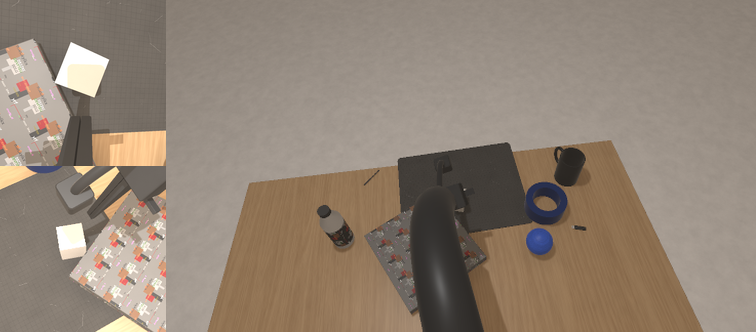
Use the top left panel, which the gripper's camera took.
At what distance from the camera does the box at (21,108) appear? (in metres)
0.166 m

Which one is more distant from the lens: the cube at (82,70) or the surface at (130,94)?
the surface at (130,94)

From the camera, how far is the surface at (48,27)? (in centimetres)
18.8 cm

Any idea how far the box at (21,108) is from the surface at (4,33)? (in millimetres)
104 mm

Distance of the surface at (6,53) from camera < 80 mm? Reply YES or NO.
NO

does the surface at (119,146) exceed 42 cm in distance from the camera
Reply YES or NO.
NO

